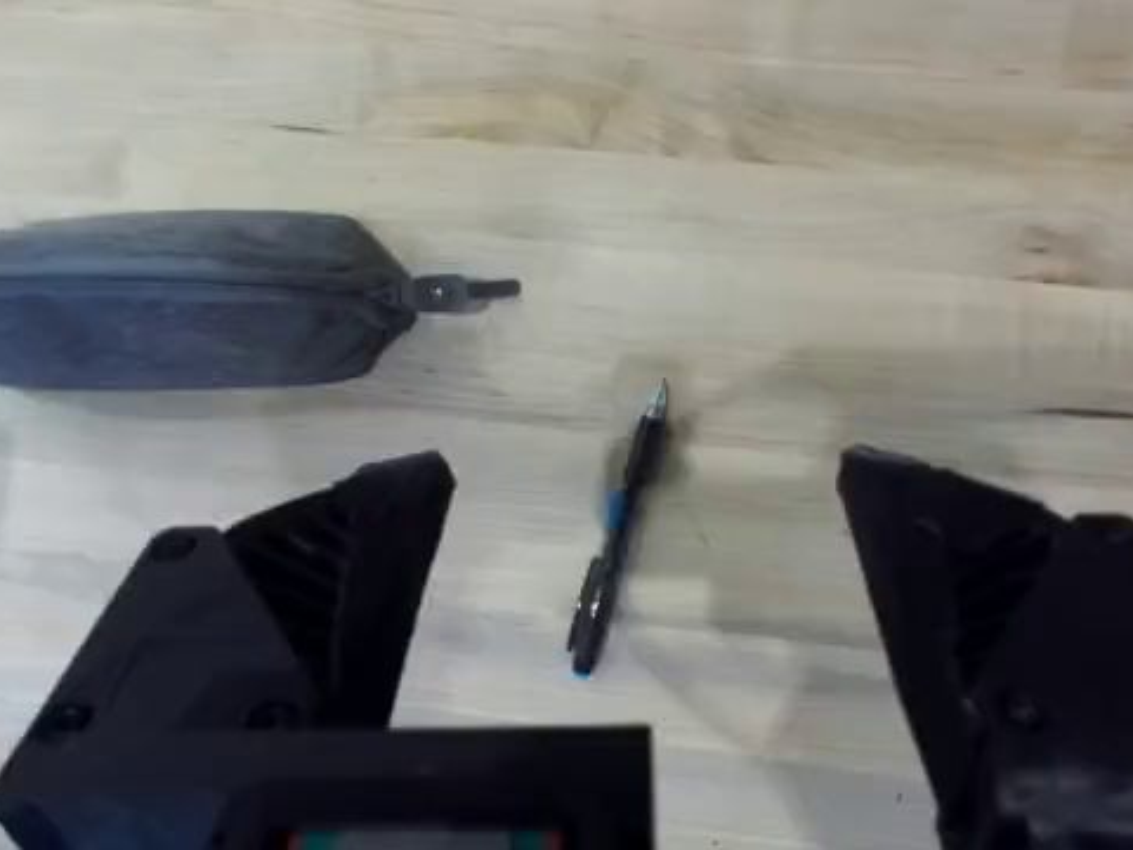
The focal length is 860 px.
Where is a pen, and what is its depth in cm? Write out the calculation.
Pixel: (605, 574)
Opposite edges: (574, 672), (665, 384)
Apparent size = sqrt((665 - 574)^2 + (672 - 384)^2) = 302 px
Real size ≈ 14.4 cm
Depth = focal length * real size / apparent size = 860 * 14.4 / 302 = 41.0 cm
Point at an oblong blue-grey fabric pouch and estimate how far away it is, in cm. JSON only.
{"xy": [206, 298], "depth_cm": 35.2}
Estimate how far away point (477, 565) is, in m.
0.424
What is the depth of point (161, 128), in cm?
43.8
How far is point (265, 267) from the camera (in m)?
0.352
